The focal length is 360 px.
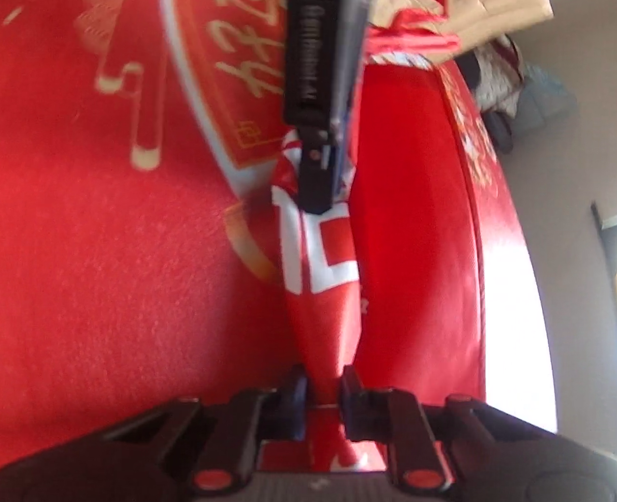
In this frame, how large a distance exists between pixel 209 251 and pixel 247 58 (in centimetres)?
14.3

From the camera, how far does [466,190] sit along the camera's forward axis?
0.739 feet

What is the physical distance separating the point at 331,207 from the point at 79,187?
12.1 cm

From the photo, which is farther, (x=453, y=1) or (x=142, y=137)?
(x=453, y=1)

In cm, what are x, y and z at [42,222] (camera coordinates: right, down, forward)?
(-9.9, -1.4, 10.7)

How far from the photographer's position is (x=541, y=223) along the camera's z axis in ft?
4.01

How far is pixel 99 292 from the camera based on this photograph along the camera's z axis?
4.57 inches

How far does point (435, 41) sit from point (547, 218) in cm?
130.3

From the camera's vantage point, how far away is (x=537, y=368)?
48.2 cm

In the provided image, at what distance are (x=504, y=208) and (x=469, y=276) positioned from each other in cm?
45.1

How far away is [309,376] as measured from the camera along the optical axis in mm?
132

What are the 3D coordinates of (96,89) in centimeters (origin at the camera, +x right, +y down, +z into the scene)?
(-9.9, -7.9, 13.6)

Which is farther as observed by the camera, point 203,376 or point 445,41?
point 445,41

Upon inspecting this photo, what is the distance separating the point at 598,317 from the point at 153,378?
151.4cm

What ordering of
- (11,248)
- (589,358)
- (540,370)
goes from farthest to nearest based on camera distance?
(589,358) > (540,370) > (11,248)

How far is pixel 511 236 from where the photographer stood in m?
0.55

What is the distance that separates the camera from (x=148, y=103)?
154mm

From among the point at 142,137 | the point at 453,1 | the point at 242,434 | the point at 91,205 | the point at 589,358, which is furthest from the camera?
the point at 589,358

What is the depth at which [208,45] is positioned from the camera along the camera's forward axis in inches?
7.66

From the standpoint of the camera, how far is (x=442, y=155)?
229mm

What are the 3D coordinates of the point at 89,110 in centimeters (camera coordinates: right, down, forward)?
(-9.8, -6.6, 13.1)

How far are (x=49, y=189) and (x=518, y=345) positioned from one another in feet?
1.73

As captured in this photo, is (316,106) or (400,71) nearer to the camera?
(316,106)
